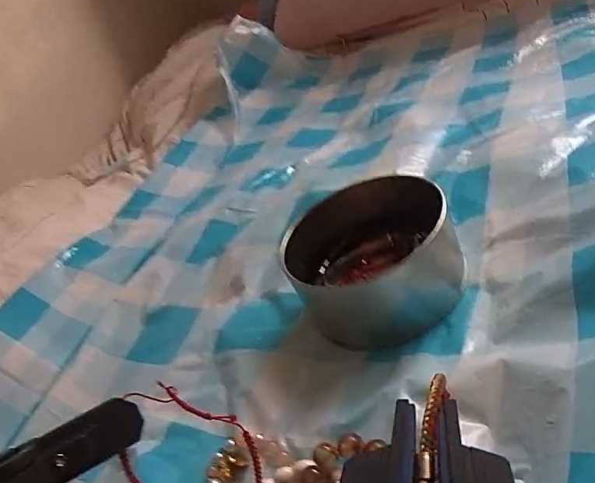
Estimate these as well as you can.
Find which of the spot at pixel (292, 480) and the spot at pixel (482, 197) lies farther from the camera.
The spot at pixel (482, 197)
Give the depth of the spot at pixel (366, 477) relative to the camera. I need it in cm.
8.5 cm
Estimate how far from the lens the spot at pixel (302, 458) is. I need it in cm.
21.0 cm
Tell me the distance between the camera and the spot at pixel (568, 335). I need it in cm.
18.3 cm
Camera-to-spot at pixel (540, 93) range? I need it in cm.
39.7 cm
